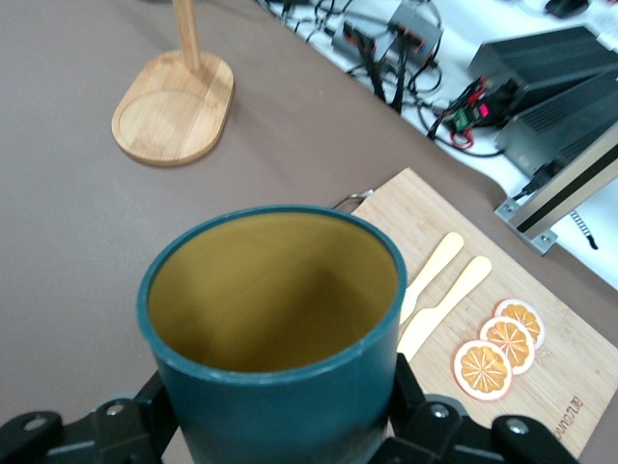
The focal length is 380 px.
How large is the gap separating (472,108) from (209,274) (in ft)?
1.793

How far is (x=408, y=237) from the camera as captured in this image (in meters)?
0.439

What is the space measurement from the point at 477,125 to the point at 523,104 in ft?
0.289

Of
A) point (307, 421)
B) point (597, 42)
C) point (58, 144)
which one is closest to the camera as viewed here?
point (307, 421)

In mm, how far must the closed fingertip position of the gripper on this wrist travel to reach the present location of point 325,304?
40

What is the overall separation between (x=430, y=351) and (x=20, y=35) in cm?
70.0

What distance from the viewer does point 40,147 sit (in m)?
0.453

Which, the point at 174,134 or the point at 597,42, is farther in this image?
the point at 597,42

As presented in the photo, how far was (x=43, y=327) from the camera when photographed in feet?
1.159

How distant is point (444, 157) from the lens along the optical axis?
1.747 feet

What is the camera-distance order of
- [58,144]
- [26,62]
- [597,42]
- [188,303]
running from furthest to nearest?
[597,42] → [26,62] → [58,144] → [188,303]

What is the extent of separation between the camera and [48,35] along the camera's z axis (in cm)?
55.2

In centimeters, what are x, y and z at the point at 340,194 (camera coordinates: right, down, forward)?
(3.6, -5.2, 47.7)

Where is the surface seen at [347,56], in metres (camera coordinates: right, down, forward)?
(0.059, -0.301, 0.625)

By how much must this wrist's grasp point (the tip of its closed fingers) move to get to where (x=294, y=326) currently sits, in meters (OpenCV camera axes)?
(0.002, -0.022, 0.002)

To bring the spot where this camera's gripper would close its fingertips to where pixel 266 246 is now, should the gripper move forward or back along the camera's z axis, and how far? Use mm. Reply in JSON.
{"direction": "back", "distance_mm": 18}

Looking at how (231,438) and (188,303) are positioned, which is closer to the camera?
(231,438)

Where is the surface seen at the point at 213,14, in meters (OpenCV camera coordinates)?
(-0.167, -0.375, 0.631)

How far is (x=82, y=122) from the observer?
48.1cm

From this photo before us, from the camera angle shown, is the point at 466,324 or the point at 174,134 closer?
the point at 466,324

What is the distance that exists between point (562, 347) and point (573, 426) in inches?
3.03

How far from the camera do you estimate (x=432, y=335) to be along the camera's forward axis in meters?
0.383

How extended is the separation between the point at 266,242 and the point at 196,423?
6.8 centimetres

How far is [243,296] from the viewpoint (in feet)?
0.504

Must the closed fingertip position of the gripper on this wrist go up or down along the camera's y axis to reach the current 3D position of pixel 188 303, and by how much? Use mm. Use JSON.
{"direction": "up", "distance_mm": 38}

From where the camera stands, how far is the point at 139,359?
35.0 centimetres

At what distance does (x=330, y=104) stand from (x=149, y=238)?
32.1 centimetres
